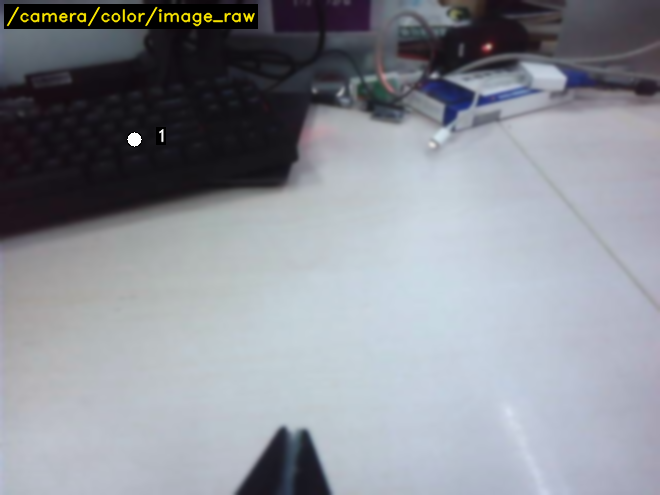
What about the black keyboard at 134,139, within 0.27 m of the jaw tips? no
